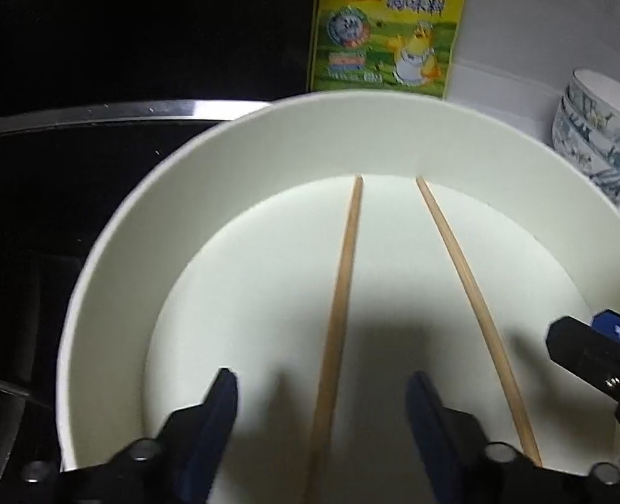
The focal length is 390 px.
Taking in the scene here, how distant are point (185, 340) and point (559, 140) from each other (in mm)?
333

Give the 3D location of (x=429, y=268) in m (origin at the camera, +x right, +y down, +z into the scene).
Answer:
(0.065, 0.009, 0.203)

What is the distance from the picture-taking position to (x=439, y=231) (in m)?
0.218

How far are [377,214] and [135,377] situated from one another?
0.156 metres

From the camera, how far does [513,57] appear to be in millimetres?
307

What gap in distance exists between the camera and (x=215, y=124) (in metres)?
0.296

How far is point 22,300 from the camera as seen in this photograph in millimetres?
150

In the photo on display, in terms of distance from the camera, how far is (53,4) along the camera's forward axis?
208mm

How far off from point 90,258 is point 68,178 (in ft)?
0.599

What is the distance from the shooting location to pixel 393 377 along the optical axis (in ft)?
0.552

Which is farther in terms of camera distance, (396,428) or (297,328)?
(297,328)

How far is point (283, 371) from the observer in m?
0.167

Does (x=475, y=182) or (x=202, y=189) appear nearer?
(x=202, y=189)

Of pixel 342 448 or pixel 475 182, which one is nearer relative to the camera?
pixel 342 448

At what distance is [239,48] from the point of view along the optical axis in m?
0.258

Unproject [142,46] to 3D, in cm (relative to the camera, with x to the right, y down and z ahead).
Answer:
(-13.3, -16.5, 25.2)

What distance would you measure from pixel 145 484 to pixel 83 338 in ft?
0.241

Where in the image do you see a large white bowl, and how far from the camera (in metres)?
(104, 249), 0.131 metres

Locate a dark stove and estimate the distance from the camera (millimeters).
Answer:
(10, 173), 261 millimeters
